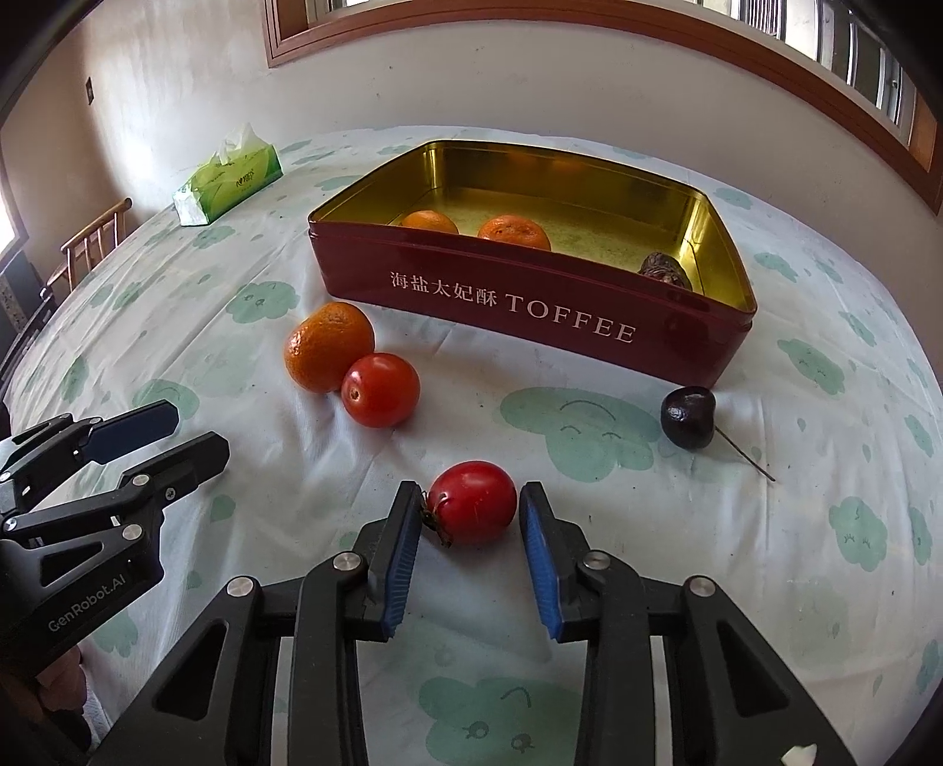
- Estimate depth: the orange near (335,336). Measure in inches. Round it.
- 6 inches
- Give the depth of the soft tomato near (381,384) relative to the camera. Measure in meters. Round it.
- 0.13 meters
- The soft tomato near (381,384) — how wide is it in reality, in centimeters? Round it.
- 3 centimeters
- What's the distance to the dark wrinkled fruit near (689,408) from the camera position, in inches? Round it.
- 5 inches
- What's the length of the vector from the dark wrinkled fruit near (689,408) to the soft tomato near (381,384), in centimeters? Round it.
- 12 centimeters
